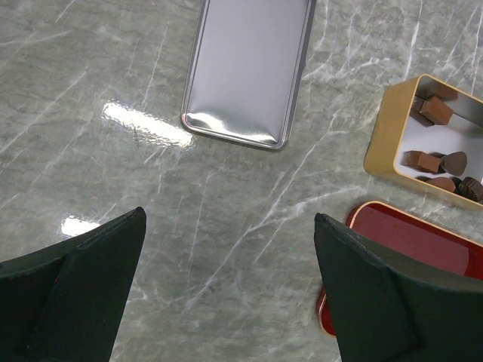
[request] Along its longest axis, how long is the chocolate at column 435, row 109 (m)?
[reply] approximately 0.039 m
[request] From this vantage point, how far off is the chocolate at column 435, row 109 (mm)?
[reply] approximately 357 mm
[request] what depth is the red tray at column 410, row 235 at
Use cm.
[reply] approximately 38.1 cm
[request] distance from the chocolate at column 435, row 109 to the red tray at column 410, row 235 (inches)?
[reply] approximately 6.3 in
